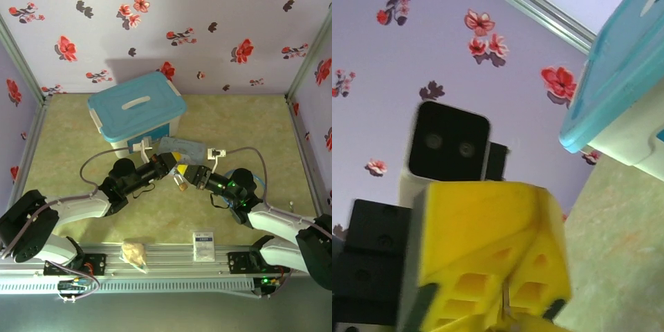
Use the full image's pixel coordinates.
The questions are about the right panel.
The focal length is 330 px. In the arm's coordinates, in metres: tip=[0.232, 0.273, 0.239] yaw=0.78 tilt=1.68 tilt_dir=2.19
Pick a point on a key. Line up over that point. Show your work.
Key: at (506, 295)
Spot straight below the gripper: (498, 329)
Error right in the image ≈ 0.008 m
Error up in the image ≈ 0.005 m
Image right, in the arm's axes = (cos(yaw), sin(yaw)) = (cos(0.78), sin(0.78)) = (0.711, 0.703)
Image up, in the arm's axes = (-sin(yaw), cos(yaw)) = (-0.703, 0.711)
Move = error right × image right + error up × image up = 0.008 × (0.711, 0.703) + 0.005 × (-0.703, 0.711) = (0.002, 0.009) m
Target = tip + move = (0.232, 0.273) + (0.002, 0.009) = (0.234, 0.282) m
Length of the move = √(0.002² + 0.009²) = 0.009 m
Lined up already (within 0.02 m)? 0.009 < 0.02, so yes
